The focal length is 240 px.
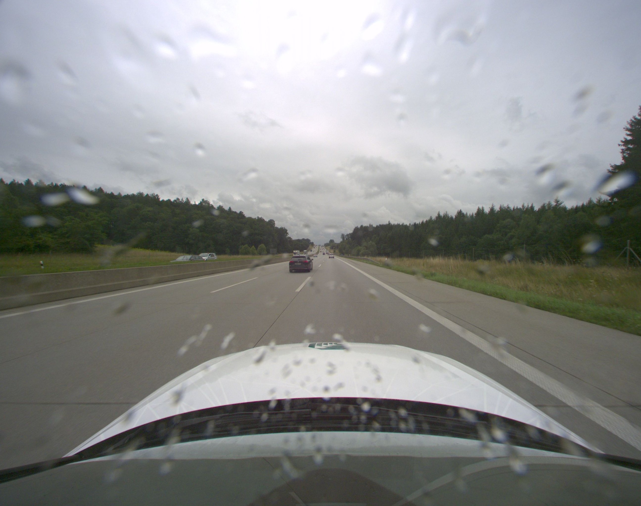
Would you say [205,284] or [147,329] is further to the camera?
[205,284]

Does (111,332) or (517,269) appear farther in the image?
(517,269)

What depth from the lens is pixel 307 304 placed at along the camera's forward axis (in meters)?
7.21

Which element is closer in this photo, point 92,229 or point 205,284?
point 205,284

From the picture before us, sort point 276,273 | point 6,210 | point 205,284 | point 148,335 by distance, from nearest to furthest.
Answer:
1. point 148,335
2. point 205,284
3. point 276,273
4. point 6,210

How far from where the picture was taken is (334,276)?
15.9m

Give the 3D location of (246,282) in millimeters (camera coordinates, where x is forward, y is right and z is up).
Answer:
(13184, -4294, -1675)

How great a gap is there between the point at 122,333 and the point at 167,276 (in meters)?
11.1

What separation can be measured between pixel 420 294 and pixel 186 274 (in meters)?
15.0

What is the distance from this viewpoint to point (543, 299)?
22.1 ft

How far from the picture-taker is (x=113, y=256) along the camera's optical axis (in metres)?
43.3

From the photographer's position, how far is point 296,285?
37.8 feet

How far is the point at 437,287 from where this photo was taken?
10.3 m

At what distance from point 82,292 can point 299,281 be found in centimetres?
896

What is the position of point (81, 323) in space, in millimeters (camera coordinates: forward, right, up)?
(5496, -5570, -1631)

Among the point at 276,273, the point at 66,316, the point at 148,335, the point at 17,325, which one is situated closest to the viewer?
the point at 148,335

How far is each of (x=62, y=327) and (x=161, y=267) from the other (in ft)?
31.6

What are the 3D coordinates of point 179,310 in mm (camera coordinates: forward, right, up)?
(6576, -3982, -1603)

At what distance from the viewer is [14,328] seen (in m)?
5.19

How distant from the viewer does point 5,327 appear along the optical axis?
5.29 meters

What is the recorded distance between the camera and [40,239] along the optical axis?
117 ft

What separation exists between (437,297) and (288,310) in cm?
501

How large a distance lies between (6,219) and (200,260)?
30.5 m
